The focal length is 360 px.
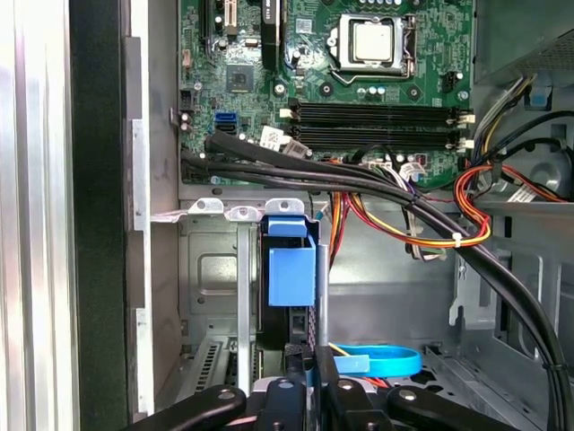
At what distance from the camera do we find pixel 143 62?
0.140 m

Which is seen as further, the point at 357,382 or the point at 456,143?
the point at 456,143

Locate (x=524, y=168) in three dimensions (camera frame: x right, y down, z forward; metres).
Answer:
(0.215, -0.047, 0.318)

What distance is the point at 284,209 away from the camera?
154 mm

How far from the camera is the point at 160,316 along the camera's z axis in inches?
9.39

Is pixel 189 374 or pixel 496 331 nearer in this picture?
pixel 189 374

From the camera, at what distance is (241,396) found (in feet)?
0.348

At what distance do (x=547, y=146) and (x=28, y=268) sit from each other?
1.545ft

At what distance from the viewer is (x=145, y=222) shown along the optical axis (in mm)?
143

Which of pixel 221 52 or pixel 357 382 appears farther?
pixel 221 52

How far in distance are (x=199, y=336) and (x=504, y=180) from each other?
290 mm

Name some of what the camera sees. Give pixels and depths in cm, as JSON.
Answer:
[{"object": "green motherboard", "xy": [359, 73], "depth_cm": 29.2}, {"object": "disk", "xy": [289, 306], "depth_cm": 15.8}]

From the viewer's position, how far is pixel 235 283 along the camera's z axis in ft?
1.020

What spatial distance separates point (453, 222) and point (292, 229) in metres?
0.134

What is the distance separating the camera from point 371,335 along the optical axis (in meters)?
0.323

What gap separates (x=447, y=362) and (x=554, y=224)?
0.146 metres

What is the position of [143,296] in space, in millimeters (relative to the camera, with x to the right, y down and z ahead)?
(-59, 32, 146)

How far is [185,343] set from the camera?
306 millimetres
